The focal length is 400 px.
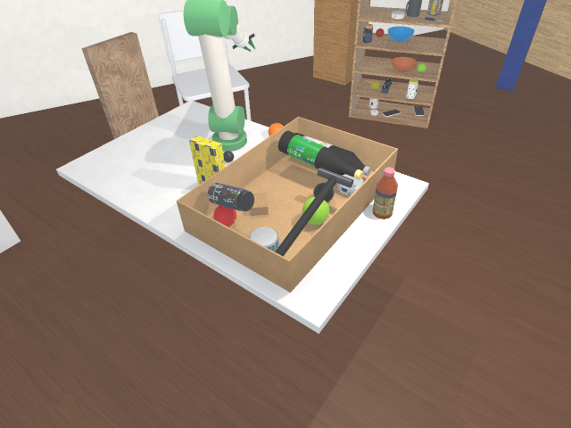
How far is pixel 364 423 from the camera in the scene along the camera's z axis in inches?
56.87

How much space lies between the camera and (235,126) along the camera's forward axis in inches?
58.01

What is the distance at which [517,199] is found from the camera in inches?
92.83

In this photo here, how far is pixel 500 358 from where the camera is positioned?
1615 mm

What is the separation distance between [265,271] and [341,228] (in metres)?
0.263

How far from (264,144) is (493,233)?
1475 millimetres

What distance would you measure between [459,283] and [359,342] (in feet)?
1.982

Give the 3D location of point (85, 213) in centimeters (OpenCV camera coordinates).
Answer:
(-119.9, -0.3, 238.1)

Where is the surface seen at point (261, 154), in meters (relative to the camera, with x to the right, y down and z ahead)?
(-0.082, -0.206, 1.380)

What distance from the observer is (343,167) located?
1.252m

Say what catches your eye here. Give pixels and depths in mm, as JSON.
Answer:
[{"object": "box", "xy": [260, 204], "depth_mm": 1238}, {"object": "hammer", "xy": [313, 206], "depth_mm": 1124}, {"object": "can", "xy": [266, 237], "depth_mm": 1125}]

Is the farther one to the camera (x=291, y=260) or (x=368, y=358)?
(x=368, y=358)

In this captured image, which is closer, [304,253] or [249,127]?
[304,253]

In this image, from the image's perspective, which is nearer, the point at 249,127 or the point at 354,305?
the point at 249,127

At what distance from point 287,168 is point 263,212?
0.265m

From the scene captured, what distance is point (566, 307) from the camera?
1.789m

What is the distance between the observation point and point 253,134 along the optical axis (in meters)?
1.634

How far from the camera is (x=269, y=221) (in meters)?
1.227
